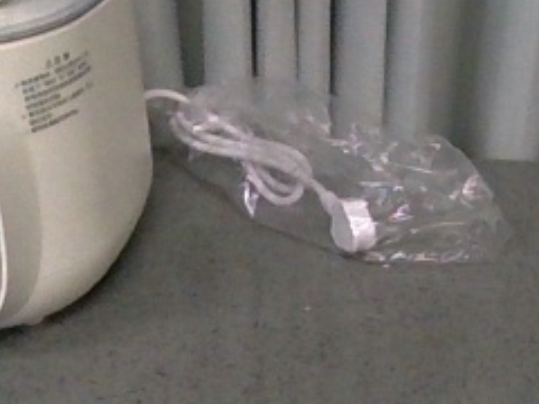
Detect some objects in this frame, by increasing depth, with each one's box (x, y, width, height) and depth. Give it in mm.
clear plastic bag: [148, 81, 362, 182]; 605 mm
white power cord: [144, 90, 233, 164]; 606 mm

